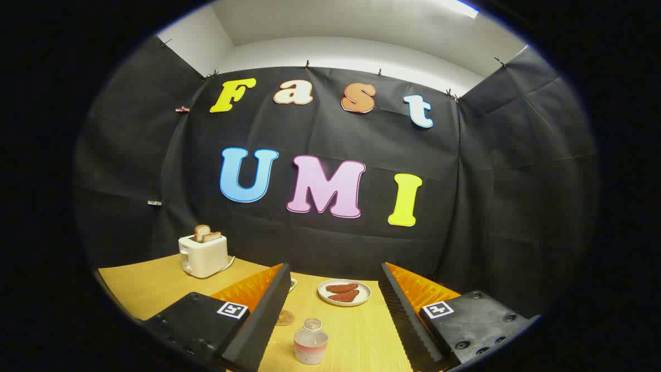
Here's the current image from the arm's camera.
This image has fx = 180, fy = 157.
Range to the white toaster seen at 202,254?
~18.9 inches
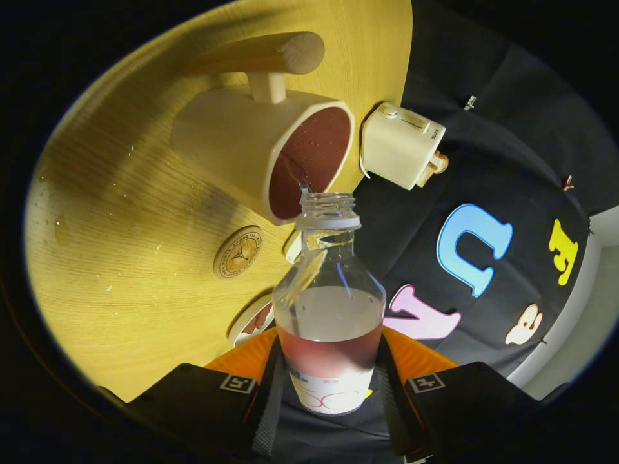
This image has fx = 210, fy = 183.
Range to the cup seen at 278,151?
~2.7 inches
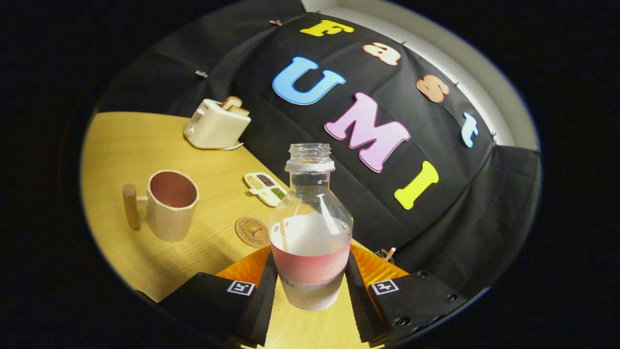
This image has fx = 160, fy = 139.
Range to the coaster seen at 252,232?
~11.6 inches
